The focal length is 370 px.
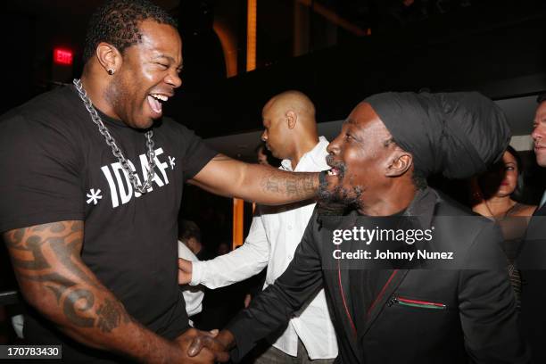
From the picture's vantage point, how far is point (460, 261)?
142 centimetres

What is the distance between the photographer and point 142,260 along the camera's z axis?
1.60 m

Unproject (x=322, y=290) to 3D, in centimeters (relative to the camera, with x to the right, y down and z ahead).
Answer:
(33, 71, 242)

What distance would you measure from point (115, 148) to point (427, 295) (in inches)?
57.8

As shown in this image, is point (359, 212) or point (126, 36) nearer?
point (126, 36)

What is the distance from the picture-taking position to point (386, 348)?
1.56 metres

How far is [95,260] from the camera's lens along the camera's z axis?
1490 mm

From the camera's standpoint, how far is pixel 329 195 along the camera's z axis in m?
1.96

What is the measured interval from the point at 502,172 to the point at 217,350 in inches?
124

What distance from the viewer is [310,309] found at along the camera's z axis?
2.39 metres

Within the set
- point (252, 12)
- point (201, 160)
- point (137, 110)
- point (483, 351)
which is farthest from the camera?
point (252, 12)

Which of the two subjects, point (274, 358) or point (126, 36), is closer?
point (126, 36)

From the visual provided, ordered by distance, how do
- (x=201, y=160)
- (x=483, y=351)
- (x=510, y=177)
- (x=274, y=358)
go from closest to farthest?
(x=483, y=351), (x=201, y=160), (x=274, y=358), (x=510, y=177)

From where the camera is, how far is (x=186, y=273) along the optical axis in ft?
7.70

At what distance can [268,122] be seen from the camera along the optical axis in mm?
2805

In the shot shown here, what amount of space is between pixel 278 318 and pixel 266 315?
0.22 feet

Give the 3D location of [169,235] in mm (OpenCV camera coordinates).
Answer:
(-495, 255, 1760)

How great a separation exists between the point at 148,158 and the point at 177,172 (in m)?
0.18

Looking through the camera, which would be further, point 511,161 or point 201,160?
point 511,161

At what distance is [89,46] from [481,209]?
343 cm

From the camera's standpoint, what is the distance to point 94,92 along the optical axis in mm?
1665

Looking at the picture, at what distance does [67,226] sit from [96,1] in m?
7.16

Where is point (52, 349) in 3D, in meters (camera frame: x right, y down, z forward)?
(-0.91, 0.69, 1.51)
